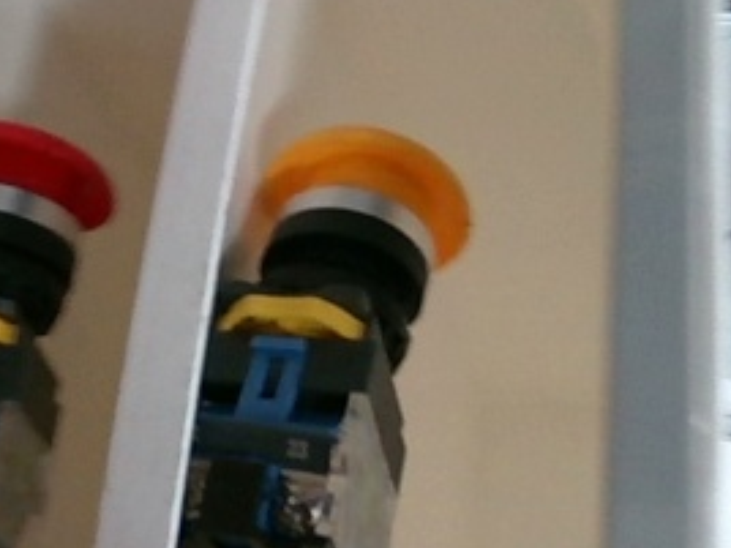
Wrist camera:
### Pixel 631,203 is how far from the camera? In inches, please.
About 5.5 in

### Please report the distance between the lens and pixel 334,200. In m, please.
About 0.180 m

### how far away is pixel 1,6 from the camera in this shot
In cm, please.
About 20.9 cm

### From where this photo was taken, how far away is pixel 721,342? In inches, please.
About 5.2 in

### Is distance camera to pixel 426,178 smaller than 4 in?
Nope

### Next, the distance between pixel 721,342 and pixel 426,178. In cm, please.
About 6.8 cm

